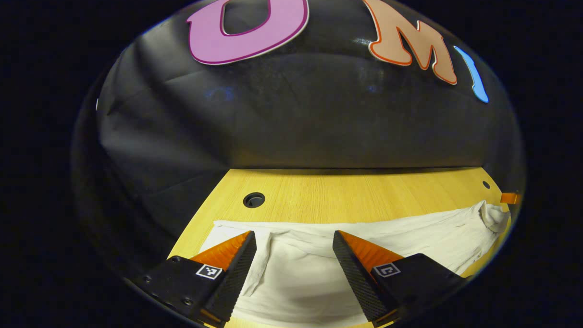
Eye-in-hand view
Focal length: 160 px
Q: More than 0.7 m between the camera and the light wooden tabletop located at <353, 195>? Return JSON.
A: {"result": false}
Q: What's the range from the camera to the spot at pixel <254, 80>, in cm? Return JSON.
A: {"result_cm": 24.4}
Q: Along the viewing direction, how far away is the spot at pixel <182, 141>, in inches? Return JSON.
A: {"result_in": 13.5}
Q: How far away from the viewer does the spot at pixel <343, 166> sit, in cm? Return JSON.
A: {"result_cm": 36.6}
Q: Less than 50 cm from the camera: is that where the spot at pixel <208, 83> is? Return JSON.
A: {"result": true}
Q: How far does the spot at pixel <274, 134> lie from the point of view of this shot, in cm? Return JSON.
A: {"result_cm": 32.7}
